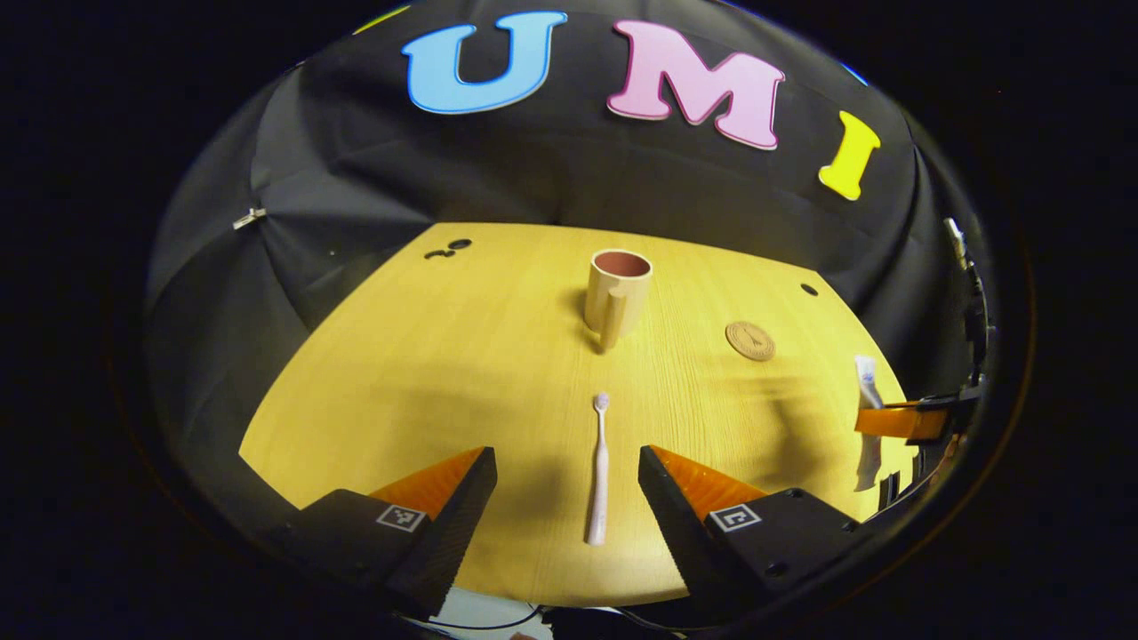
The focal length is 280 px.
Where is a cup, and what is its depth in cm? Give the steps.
Pixel: (618, 268)
Edge pixels: (587, 296), (645, 303)
Size in the image = sqrt((645 - 587)^2 + (303 - 296)^2) = 58 px
Real size: about 7.3 cm
Distance = focal length * real size / size in the image = 280 * 7.3 / 58 = 35.2 cm
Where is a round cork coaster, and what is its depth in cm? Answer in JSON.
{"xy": [749, 339], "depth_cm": 37.3}
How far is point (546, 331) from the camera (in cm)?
37.2
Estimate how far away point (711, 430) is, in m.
0.259
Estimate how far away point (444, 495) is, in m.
0.088
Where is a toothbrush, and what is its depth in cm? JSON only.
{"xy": [602, 396], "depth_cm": 29.1}
